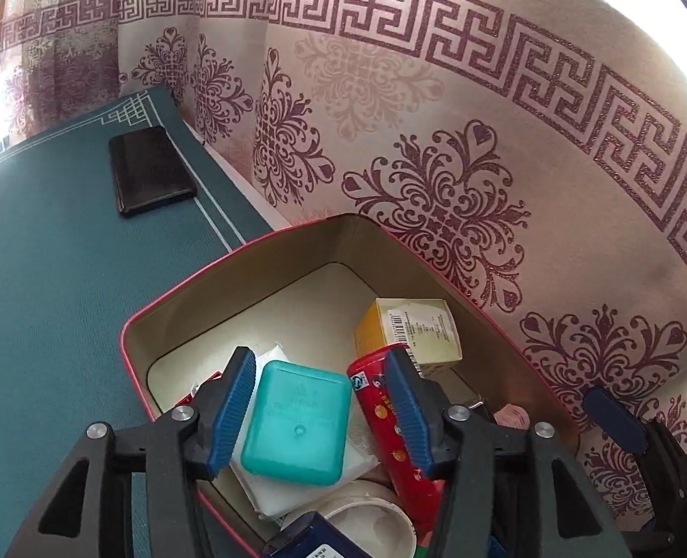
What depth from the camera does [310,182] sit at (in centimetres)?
22.2

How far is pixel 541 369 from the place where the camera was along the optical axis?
166mm

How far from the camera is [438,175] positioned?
0.178 metres

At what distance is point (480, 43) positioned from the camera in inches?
4.48

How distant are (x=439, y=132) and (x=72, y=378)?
10.82 inches

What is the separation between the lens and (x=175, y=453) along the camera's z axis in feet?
0.180

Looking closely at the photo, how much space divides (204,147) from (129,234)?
0.166m

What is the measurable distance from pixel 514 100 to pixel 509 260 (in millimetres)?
93

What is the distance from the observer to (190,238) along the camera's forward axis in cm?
22.6

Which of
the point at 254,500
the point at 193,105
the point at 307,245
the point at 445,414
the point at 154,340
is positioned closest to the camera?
the point at 445,414

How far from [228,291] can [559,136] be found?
0.202 metres

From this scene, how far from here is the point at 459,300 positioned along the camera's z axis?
193 mm

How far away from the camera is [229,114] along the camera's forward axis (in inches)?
11.09

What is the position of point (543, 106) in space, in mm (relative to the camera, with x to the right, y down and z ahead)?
(105, -87, 113)

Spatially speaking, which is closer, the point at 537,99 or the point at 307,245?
the point at 537,99

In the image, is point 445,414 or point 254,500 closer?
point 445,414

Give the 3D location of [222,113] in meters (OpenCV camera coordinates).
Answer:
(-0.130, -0.183, 0.282)

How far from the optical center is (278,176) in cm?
24.8

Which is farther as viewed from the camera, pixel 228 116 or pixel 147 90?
pixel 147 90

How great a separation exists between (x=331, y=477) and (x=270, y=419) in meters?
0.033

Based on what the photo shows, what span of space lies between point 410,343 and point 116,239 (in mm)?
238

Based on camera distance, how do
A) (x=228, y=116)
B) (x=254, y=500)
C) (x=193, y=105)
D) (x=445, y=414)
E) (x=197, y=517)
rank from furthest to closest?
1. (x=193, y=105)
2. (x=228, y=116)
3. (x=254, y=500)
4. (x=445, y=414)
5. (x=197, y=517)

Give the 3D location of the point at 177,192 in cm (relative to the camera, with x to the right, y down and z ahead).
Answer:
(-15.2, -8.0, 24.3)
